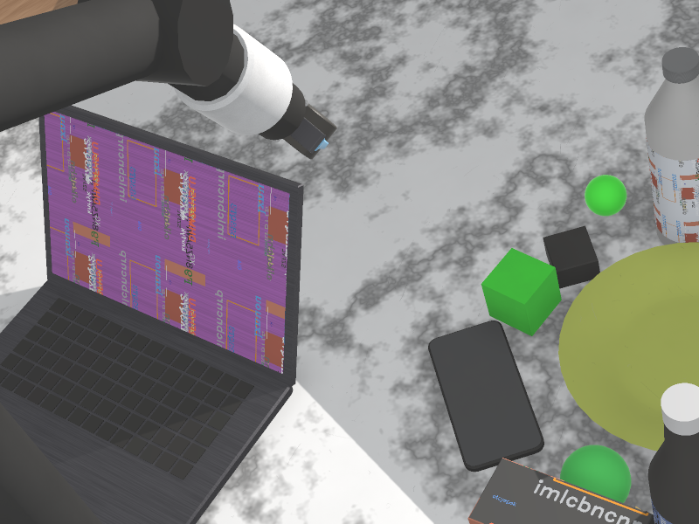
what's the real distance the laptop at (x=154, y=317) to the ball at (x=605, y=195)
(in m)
0.45 metres
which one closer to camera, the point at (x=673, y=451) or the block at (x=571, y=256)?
the point at (x=673, y=451)
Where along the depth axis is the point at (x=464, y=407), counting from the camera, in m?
1.18 metres
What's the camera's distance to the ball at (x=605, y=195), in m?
1.27 metres
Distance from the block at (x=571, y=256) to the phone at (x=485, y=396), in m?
0.16 metres
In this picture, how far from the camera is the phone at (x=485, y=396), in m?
1.19 metres
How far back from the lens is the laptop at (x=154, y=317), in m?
1.32 metres
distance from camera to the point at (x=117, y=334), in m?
1.33 metres
